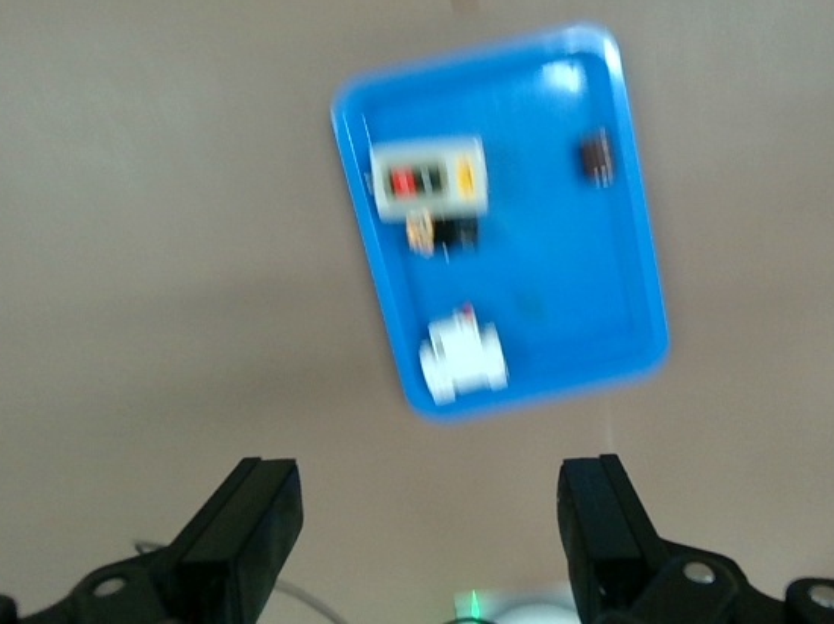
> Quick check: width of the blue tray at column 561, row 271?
The breadth of the blue tray at column 561, row 271 is about 26.0 cm.
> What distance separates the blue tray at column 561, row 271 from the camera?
Relative to the camera, the blue tray at column 561, row 271 sits at a depth of 58.2 cm.
